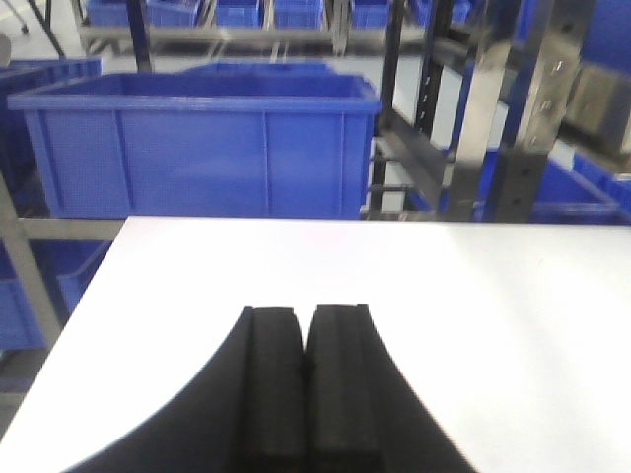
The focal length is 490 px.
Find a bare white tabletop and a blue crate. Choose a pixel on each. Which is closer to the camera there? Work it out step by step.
Bare white tabletop: at (473, 297), depth ≈ 48.2 cm
Blue crate: at (197, 149), depth ≈ 63.1 cm
Depths: 48.2 < 63.1
Closer to the camera: bare white tabletop
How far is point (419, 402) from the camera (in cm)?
8.3
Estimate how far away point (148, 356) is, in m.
0.418
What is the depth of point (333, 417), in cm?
7.8
